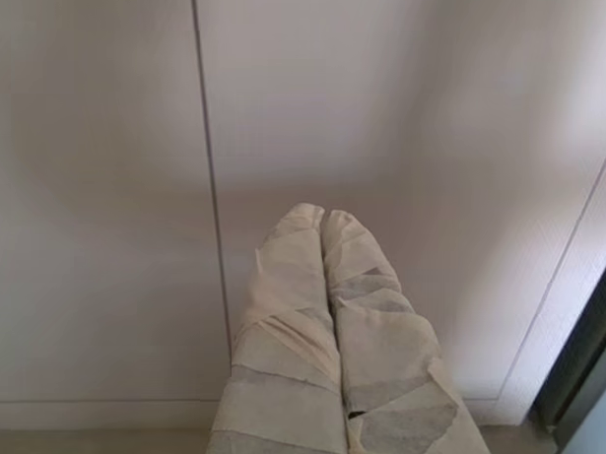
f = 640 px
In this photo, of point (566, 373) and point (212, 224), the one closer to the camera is point (212, 224).
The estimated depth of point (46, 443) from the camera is 43.3 inches.
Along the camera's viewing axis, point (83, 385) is 40.3 inches out.
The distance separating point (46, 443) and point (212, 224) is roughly 23.7 inches.
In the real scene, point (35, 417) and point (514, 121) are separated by 35.3 inches, point to point.
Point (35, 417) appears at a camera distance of 42.5 inches.
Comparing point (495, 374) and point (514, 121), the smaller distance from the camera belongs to point (514, 121).
